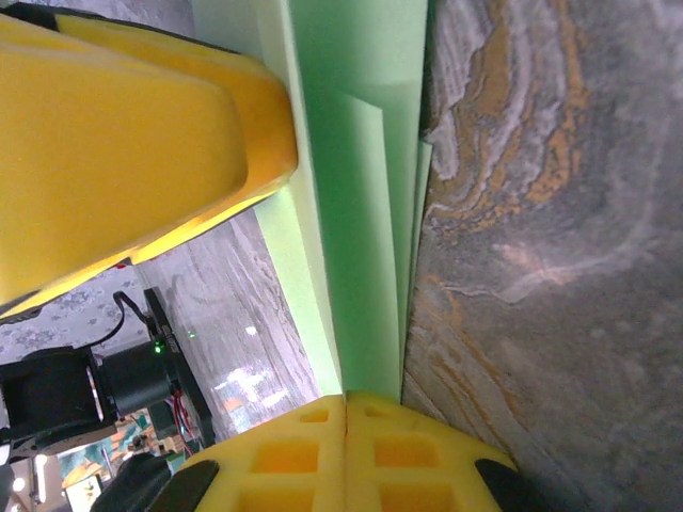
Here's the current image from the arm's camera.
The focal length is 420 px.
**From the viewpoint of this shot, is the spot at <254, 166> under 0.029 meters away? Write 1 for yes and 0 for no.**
0

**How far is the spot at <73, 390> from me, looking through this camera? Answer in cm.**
36.0

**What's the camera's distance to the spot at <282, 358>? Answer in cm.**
14.5

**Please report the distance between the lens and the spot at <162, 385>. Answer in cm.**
40.9

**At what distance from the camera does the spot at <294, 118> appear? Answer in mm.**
74

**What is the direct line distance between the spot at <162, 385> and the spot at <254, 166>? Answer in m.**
0.401

